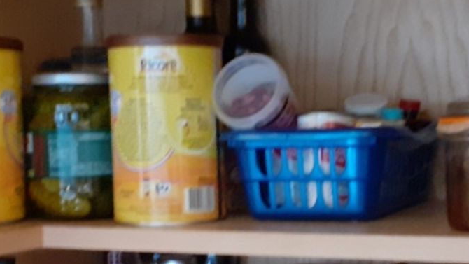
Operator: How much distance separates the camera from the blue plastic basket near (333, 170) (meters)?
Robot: 1.091 meters
